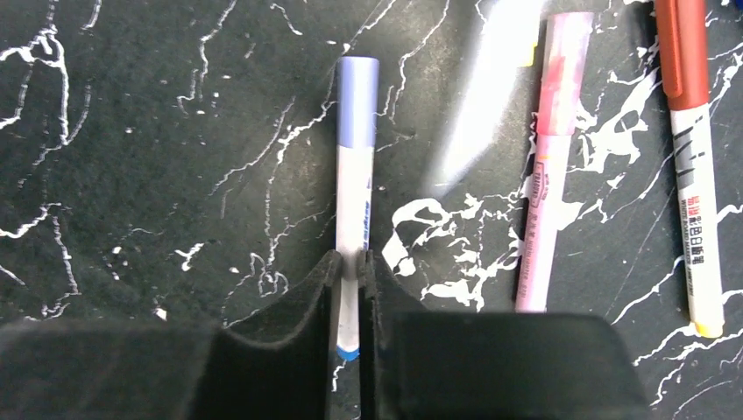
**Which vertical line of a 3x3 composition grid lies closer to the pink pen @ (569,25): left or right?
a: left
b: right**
b

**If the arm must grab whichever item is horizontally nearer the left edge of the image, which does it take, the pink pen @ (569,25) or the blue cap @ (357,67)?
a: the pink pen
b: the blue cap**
b

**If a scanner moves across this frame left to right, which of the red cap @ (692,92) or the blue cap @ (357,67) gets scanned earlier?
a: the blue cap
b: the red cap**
a

